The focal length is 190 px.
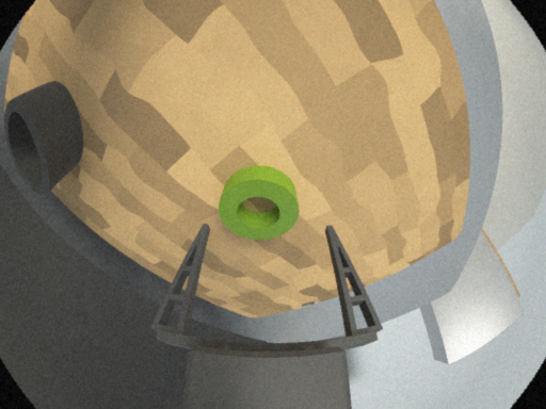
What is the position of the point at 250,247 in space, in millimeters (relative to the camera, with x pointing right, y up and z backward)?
(-24, -45, -200)

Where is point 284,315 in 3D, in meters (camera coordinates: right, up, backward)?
(0.023, -0.233, -0.362)

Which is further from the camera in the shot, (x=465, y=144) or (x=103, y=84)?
(x=465, y=144)

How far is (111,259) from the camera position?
24.0cm

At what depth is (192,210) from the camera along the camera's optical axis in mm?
166

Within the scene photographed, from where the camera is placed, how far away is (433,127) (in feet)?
0.36

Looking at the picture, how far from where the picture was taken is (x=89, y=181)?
0.14m

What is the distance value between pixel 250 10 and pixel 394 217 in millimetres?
212

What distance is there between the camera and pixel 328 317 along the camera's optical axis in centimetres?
39.1

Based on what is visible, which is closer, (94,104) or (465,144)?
(94,104)

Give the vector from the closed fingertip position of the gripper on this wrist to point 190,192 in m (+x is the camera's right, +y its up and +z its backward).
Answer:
(-0.065, 0.028, -0.008)

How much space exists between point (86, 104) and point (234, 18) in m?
0.13

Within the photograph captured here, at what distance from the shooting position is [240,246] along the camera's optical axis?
199 millimetres

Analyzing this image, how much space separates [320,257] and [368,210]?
80 mm

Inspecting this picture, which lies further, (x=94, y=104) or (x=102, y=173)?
(x=102, y=173)

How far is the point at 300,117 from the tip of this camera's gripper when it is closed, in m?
0.08

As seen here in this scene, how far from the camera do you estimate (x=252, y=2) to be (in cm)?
6.6

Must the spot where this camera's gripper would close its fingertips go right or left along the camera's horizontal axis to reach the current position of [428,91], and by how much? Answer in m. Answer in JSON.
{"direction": "right", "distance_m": 0.117}

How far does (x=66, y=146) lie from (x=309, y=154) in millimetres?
202

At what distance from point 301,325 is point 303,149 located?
0.46m

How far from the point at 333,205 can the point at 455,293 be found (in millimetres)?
1280

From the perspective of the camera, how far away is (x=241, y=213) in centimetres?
15.3

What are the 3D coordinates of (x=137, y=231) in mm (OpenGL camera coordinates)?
(-159, -32, -187)

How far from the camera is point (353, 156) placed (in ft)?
0.43
